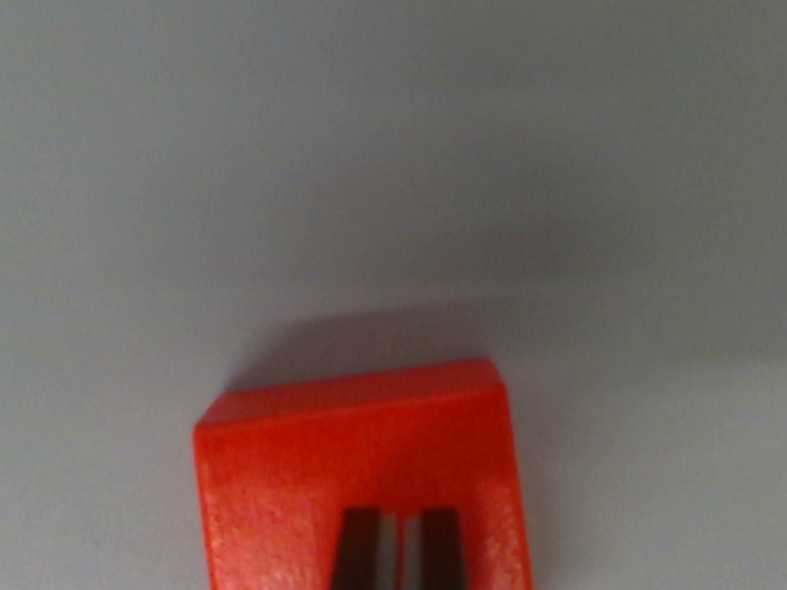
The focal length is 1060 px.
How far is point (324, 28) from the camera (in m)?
0.168
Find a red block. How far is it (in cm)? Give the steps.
Position in the image: (403, 442)
Edge pixels: (203, 511), (516, 473)
Size in the image = sqrt((516 - 203)^2 + (511 - 473)^2) = 315 px
Actual size ≈ 4.5 cm
Depth = focal length * actual size / size in the image = 1060 * 4.5 / 315 = 15.1 cm
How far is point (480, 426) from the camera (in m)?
0.153
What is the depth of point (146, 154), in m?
0.168
